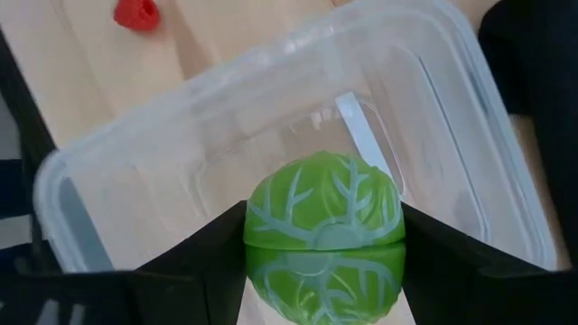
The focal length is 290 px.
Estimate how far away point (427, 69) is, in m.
0.17
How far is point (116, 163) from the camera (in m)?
0.20
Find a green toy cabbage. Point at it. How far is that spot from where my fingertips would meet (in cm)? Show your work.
Where the fingertips would meet: at (323, 212), depth ~ 10.9 cm
Green toy cabbage: at (326, 230), depth ~ 7.5 cm
Ahead = object depth - fingertip depth = 7.5 - 10.9 = -3.4 cm
Right of the fingertips ~ -0.2 cm
Down from the fingertips ~ -0.1 cm
Total distance = sqrt(ahead**2 + right**2 + down**2) = sqrt((-3.4)**2 + (-0.2)**2 + (-0.1)**2) = 3.4 cm
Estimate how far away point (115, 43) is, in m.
0.19
